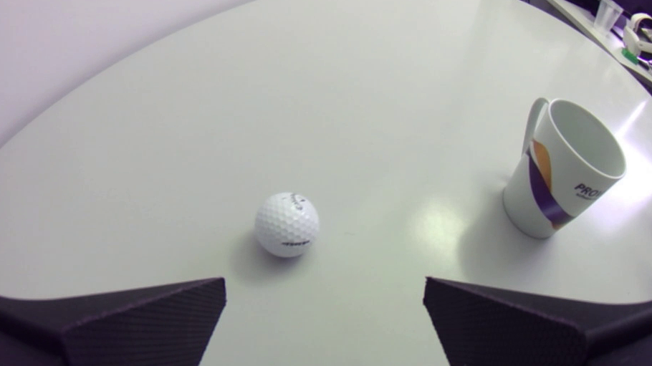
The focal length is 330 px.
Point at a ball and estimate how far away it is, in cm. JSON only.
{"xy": [286, 225], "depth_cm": 19.9}
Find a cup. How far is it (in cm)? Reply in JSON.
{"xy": [562, 170], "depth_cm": 18.0}
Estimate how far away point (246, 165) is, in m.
0.273
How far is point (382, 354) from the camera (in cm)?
19.3
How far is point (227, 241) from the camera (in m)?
0.233
